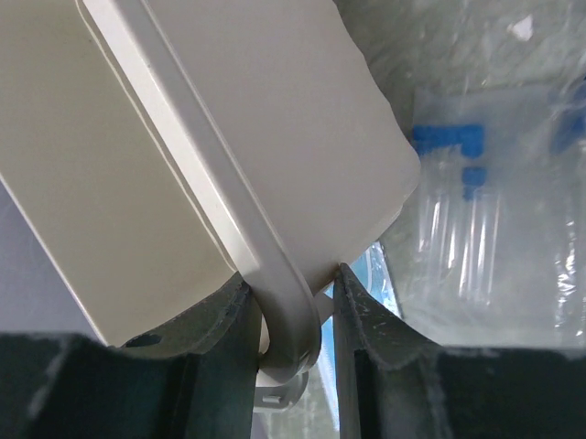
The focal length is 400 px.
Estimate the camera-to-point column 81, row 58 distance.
Maybe 29.9 cm.
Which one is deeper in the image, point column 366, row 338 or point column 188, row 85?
Point column 188, row 85 lies farther out.
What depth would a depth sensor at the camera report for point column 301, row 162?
About 13.8 cm from the camera.
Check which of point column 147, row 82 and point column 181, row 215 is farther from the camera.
I'd go with point column 181, row 215.
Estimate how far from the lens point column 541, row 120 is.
Roughly 20.2 cm.
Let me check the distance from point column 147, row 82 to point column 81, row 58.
Roughly 23.9 cm.
